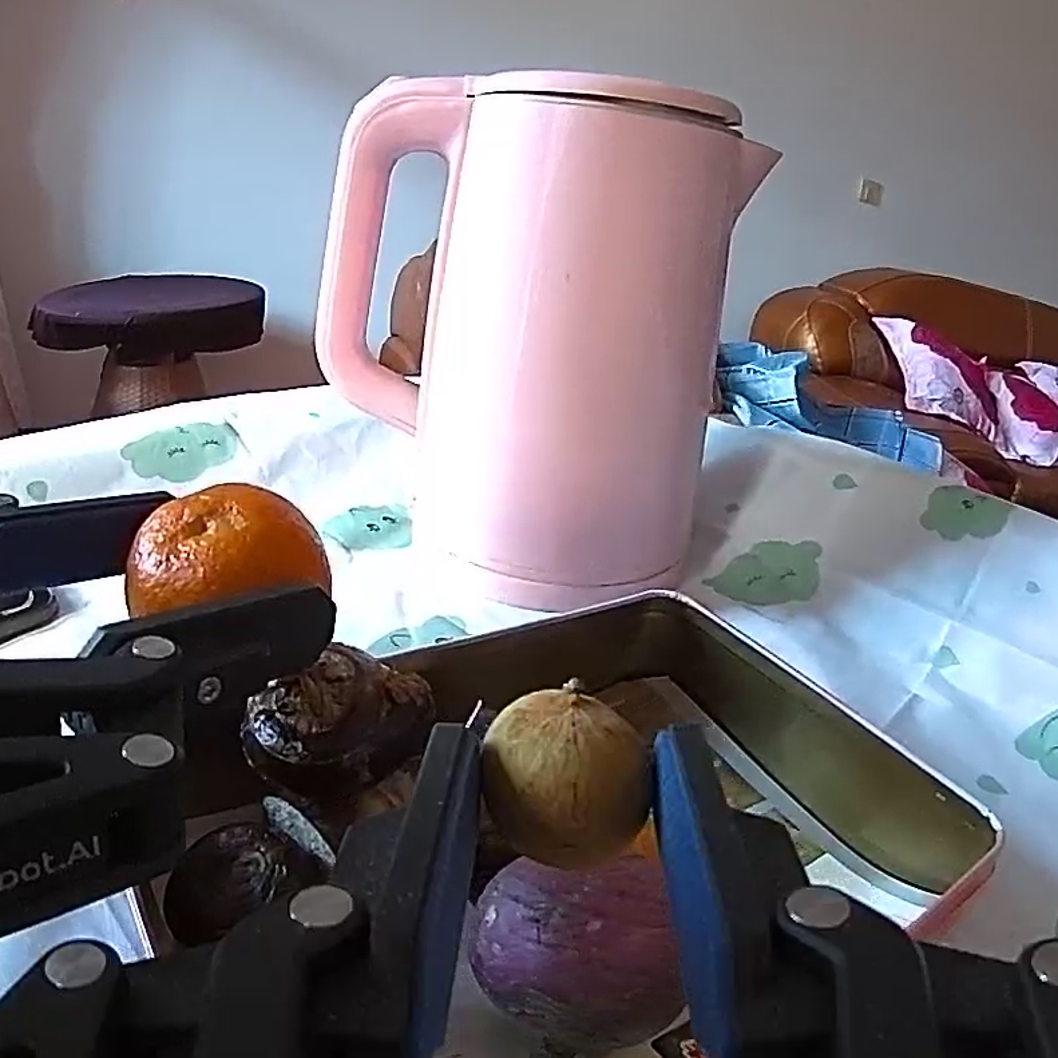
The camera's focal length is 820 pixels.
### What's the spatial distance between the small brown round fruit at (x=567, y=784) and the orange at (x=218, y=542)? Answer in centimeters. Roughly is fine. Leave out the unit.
9

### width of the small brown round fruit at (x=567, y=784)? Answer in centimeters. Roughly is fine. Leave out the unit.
3

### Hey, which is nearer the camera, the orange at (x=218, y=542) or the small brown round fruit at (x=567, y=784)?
small brown round fruit

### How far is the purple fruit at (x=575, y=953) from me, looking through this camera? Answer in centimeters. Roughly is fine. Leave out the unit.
15

